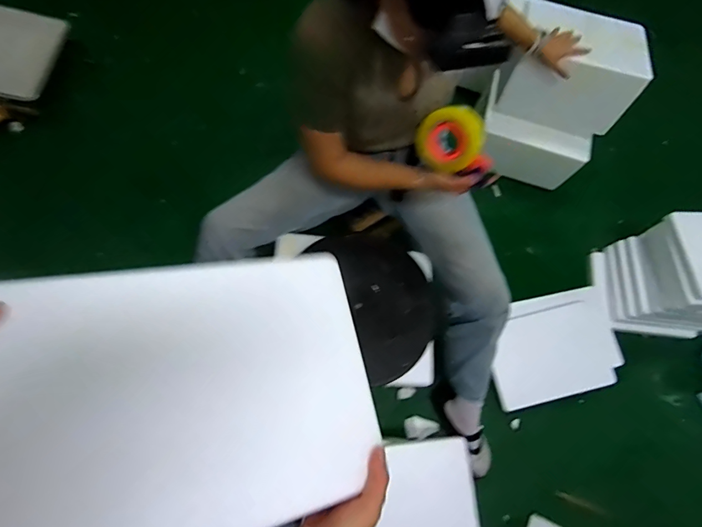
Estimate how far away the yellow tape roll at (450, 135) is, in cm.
85.5
